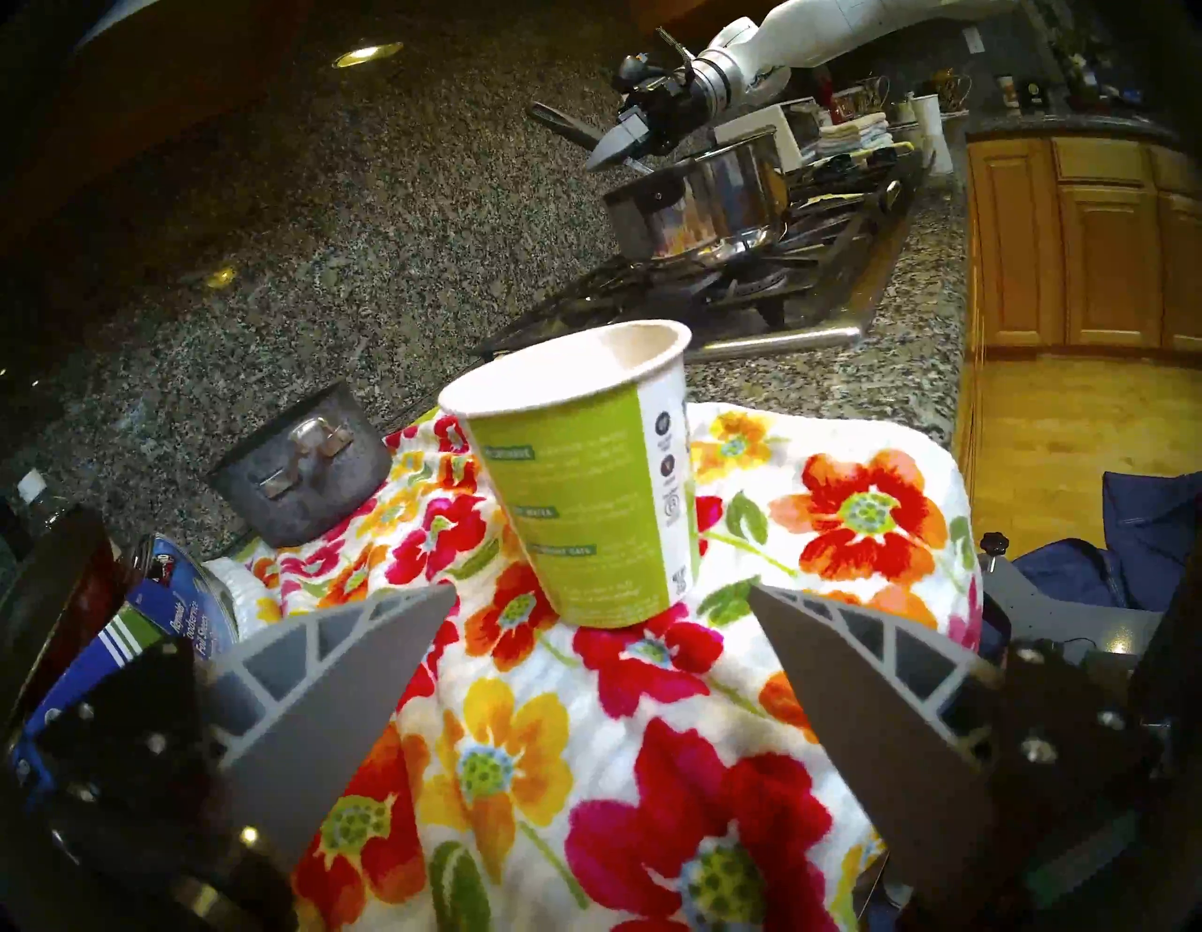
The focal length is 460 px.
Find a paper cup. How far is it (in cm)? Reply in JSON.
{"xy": [574, 422], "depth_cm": 12.2}
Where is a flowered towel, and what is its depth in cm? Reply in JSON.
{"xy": [640, 778], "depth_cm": 12.5}
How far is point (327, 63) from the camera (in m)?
0.49
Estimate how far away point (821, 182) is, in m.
0.72
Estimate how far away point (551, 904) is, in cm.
10.1
